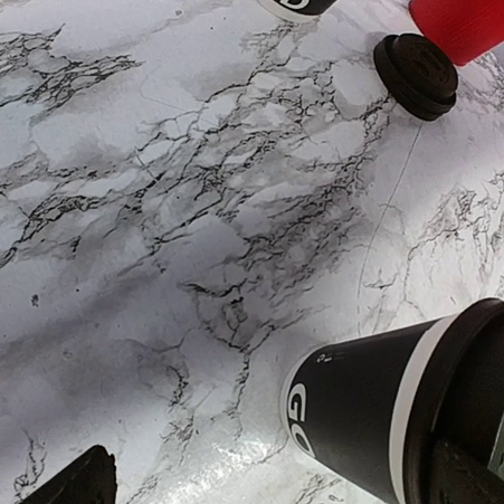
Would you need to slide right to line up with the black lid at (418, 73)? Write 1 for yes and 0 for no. 1
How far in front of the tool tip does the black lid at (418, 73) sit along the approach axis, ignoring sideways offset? Close to 10.0 inches.
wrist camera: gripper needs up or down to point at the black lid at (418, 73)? Up, as the camera sees it.
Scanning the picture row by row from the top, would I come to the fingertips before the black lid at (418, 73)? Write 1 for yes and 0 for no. 0.
